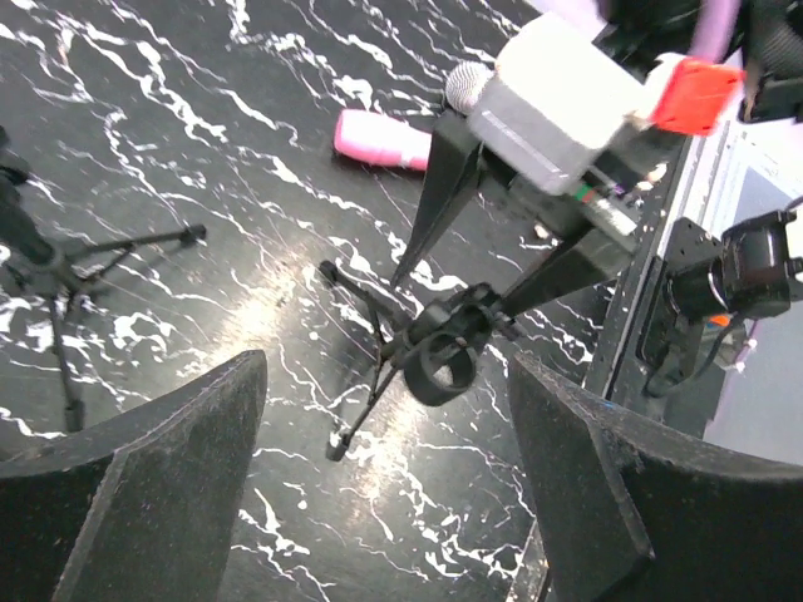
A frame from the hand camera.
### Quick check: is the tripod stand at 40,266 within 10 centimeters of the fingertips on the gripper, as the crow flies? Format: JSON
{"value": false}

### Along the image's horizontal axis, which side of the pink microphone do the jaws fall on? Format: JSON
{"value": "right"}

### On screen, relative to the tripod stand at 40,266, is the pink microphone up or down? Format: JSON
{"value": "up"}

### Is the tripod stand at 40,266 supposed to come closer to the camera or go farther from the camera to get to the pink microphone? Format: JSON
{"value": "farther"}

